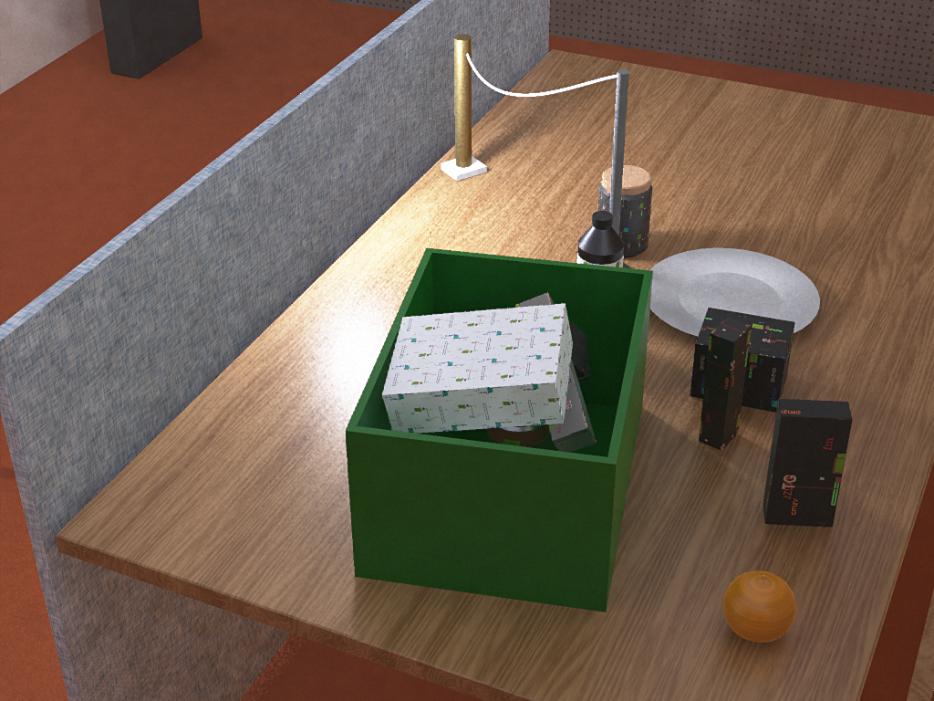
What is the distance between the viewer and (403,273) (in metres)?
2.29

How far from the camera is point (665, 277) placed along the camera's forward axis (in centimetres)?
225.4

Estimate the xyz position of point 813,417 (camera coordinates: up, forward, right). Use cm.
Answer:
(-7.9, 170.4, 40.5)

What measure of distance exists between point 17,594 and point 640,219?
130.2 centimetres

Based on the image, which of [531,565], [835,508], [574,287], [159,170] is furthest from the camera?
[159,170]

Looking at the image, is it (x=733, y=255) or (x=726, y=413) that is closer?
(x=726, y=413)

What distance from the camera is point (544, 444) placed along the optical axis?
1.93 m

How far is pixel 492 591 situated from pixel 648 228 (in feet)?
2.69

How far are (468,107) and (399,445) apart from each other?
1029 millimetres

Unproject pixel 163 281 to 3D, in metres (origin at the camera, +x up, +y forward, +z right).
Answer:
(0.090, 1.903, -0.397)

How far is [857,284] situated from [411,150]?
788 mm

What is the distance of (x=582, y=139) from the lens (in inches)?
105.09

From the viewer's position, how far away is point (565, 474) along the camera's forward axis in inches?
62.03

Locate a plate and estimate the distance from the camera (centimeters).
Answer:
(730, 287), 224.2 centimeters

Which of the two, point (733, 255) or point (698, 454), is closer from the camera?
point (698, 454)

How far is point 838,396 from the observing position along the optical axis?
2.02 meters

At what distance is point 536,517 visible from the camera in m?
1.62

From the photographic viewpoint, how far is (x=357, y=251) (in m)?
2.35
